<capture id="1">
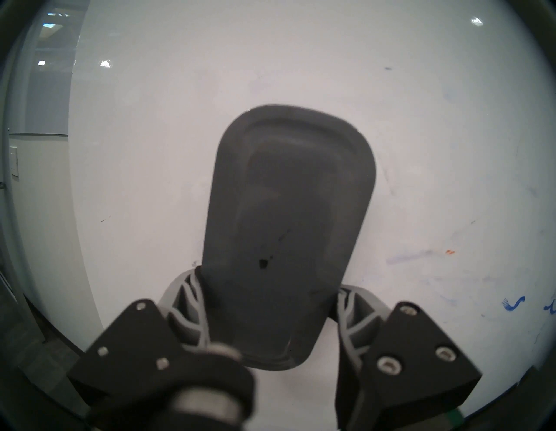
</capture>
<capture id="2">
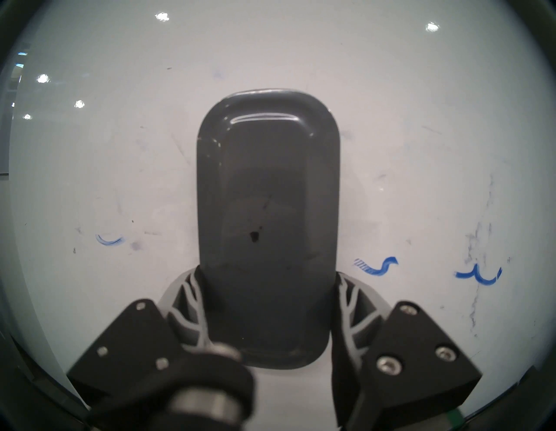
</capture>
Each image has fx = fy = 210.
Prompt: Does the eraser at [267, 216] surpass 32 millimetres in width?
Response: Yes.

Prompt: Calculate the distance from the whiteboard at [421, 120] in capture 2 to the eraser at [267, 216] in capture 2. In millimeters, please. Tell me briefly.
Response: approx 86 millimetres

